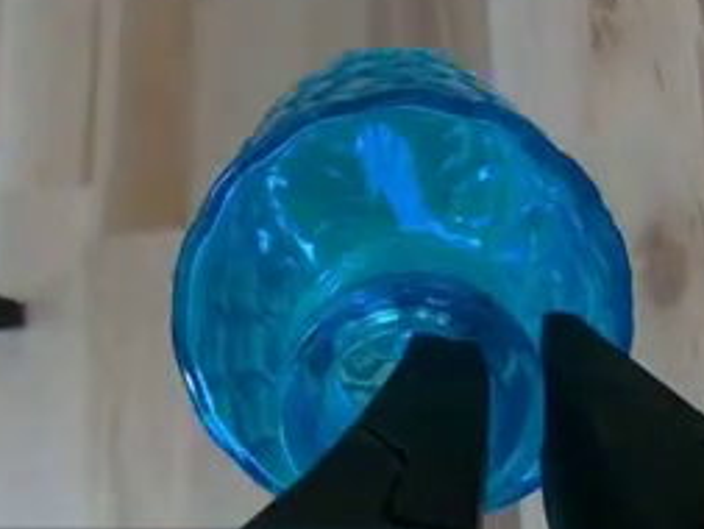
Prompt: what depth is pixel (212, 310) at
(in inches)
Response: I'd estimate 5 inches.

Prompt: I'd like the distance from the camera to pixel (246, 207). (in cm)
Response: Looks like 12 centimeters.

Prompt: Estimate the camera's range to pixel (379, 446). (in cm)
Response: Approximately 7 centimeters.

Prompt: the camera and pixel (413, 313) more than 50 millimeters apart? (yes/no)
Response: Yes.

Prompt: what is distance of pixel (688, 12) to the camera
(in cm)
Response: About 38 centimeters from the camera.

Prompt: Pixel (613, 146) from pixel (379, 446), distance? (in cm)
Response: I get 33 centimeters.

